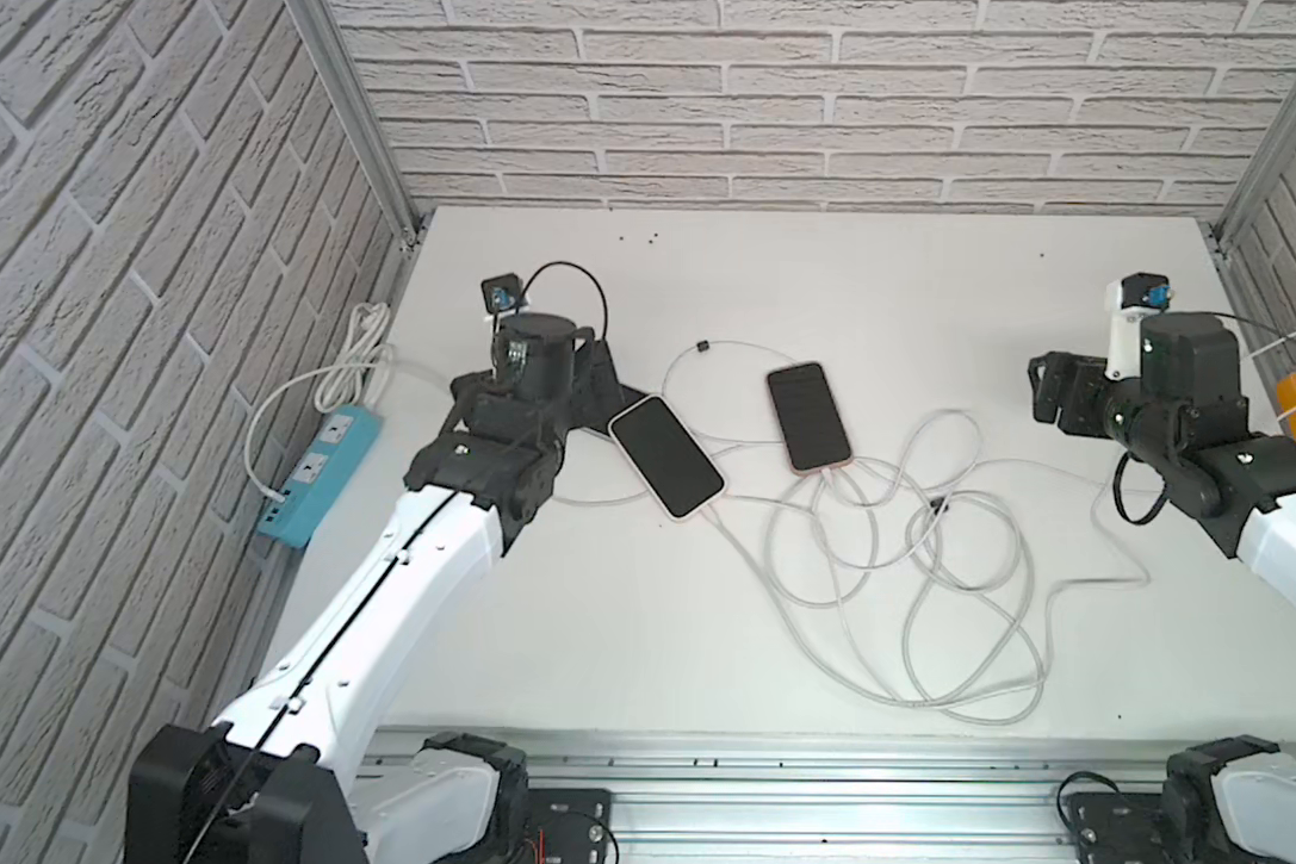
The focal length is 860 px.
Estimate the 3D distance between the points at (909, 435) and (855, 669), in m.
0.272
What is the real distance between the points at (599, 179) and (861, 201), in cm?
37.1
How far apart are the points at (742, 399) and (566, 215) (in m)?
0.417
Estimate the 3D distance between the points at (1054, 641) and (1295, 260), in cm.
61.5
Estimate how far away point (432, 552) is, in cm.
51.5
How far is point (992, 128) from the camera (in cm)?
113.4
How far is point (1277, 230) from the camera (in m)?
1.163
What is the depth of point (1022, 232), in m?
1.242
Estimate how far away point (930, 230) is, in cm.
123.8
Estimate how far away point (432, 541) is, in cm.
52.5
